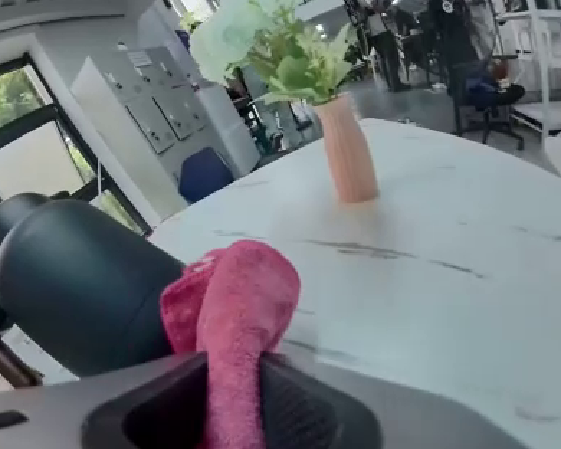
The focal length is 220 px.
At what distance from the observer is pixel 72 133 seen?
131.1 centimetres

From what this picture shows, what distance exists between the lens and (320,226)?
0.958ft

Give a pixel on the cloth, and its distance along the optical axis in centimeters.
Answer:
(233, 341), 9.0 centimeters

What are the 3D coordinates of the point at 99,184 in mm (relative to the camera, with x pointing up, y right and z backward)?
(365, -1456, -1400)

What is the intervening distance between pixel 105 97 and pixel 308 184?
1672 millimetres

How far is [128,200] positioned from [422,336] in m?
2.269

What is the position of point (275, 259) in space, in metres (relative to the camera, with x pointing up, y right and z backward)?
(-0.020, -0.003, -0.125)

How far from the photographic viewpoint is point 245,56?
16.0 centimetres

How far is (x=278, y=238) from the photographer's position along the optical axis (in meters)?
0.307

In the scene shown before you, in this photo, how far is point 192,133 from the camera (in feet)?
5.750

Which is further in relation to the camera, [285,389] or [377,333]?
[377,333]

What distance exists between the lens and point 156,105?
143.5 centimetres

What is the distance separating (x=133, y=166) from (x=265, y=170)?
1482mm

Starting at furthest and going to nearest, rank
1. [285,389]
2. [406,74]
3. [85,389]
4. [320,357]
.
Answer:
[406,74] → [320,357] → [285,389] → [85,389]

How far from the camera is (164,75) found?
155.3 centimetres

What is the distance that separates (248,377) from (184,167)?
1639 millimetres

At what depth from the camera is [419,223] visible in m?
0.228

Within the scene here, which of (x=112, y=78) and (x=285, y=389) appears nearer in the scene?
(x=285, y=389)
